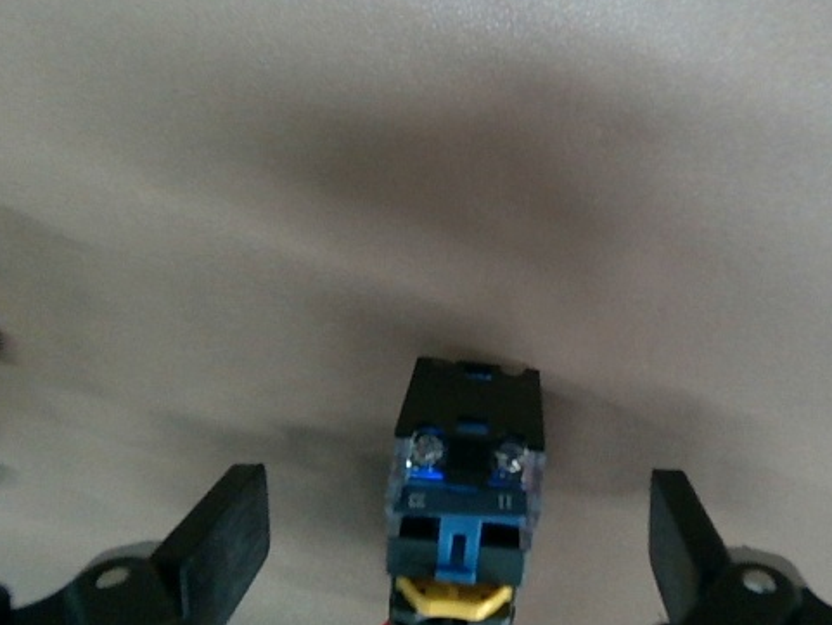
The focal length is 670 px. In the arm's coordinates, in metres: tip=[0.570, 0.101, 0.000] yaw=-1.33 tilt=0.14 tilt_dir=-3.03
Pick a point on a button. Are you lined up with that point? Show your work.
Button: pixel (460, 520)
Going straight down, the gripper lands at: (465, 487)
Gap right in the image ≈ 0.002 m
Gap up in the image ≈ 0.013 m, after correcting for the viewing angle (in raw pixels, the point is below the landing spot)
Image right, in the arm's axes = (cos(yaw), sin(yaw)) = (cos(-1.33), sin(-1.33)) = (0.238, -0.971)
Image up, in the arm's axes = (-sin(yaw), cos(yaw)) = (0.971, 0.238)
Move = gap right * image right + gap up * image up = 0.002 * (0.238, -0.971) + 0.013 * (0.971, 0.238) = (0.013, 0.001) m
Goal = tip + move = (0.570, 0.101) + (0.013, 0.001) = (0.583, 0.102) m
Distance to move = sqrt(0.013^2 + 0.001^2) = 0.013 m
Lined up (within 0.02 m)? 0.013 < 0.02, so yes
